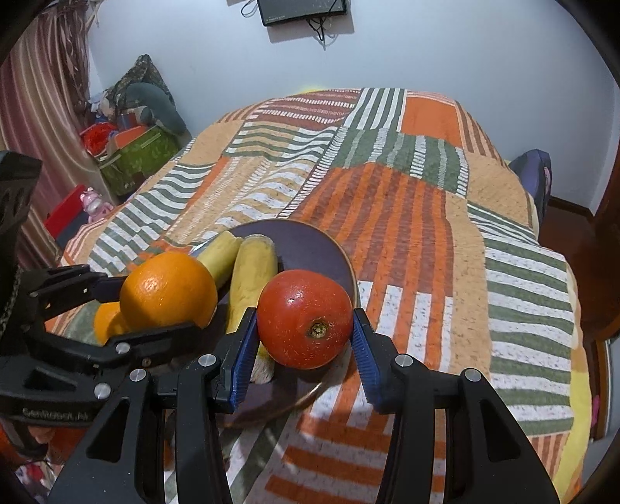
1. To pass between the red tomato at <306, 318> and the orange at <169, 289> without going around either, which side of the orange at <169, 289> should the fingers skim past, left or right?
right
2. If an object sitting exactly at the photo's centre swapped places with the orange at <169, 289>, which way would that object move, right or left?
left
